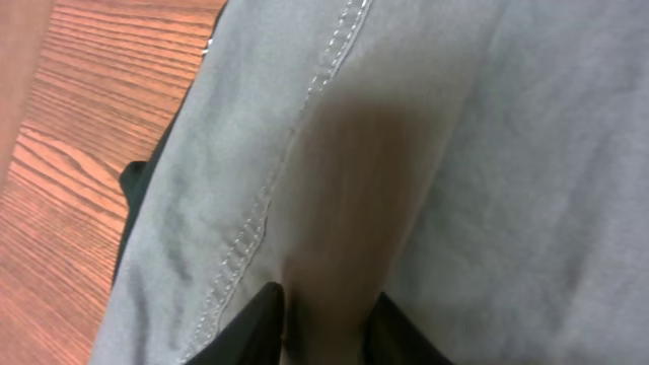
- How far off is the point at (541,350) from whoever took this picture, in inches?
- approximately 3.0 inches
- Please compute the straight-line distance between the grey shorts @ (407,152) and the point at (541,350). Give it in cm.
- approximately 5.8 centimetres
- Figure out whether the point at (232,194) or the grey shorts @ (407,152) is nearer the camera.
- the grey shorts @ (407,152)
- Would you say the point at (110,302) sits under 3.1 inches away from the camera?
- no
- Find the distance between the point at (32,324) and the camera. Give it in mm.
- approximately 235 millimetres
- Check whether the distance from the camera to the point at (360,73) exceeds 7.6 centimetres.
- yes
